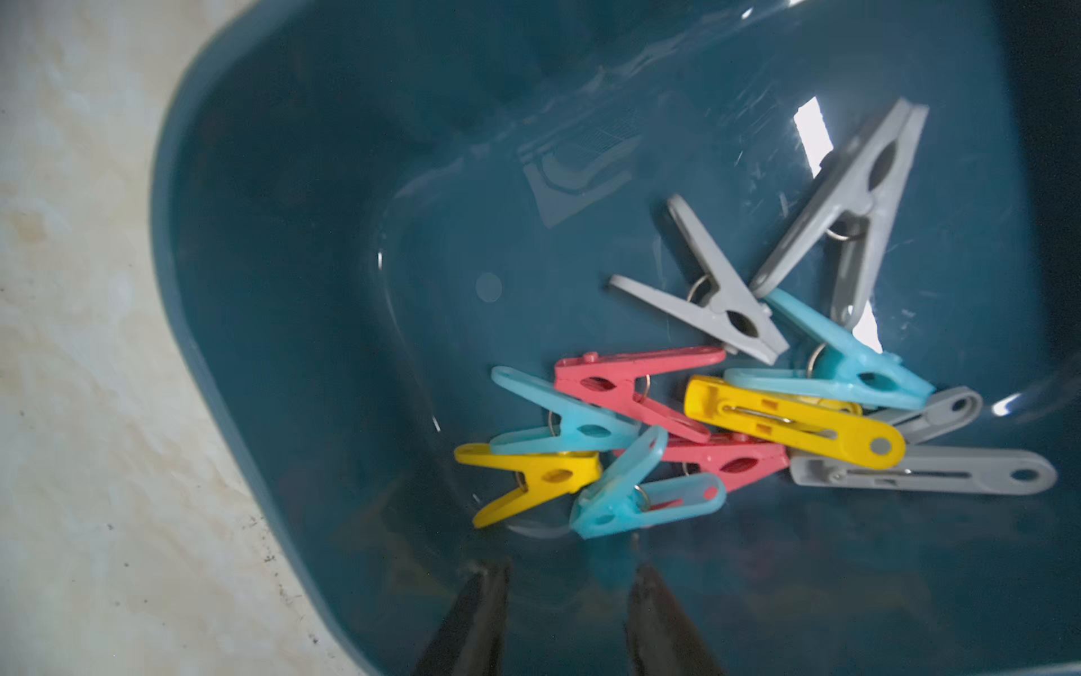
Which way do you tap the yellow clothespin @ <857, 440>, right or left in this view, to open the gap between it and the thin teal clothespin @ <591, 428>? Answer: right
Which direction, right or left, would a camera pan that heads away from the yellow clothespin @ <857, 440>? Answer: left
